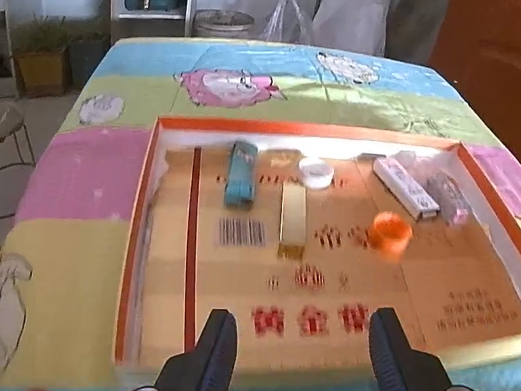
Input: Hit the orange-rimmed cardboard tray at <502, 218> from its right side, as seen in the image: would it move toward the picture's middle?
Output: Yes
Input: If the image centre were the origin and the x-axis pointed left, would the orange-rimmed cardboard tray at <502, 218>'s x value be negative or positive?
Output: Negative
